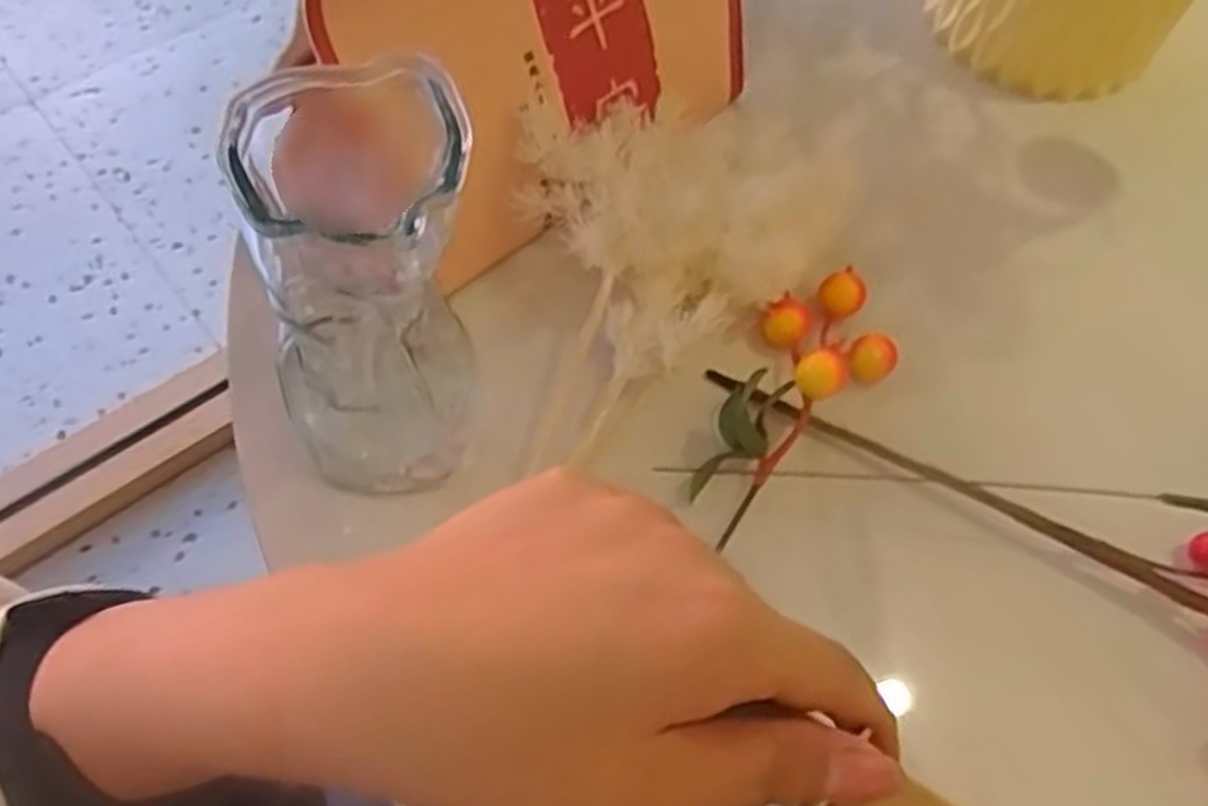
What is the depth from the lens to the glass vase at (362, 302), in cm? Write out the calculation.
Edges: (340, 66), (348, 491)
Real span across the view ≈ 13.8 cm
Span in the image = √((348 - 340)² + (491 - 66)²) = 425 px
Focal length ≈ 970 px
Depth = focal length · real span / span in the image = 970 · 13.8 / 425 = 31.5 cm
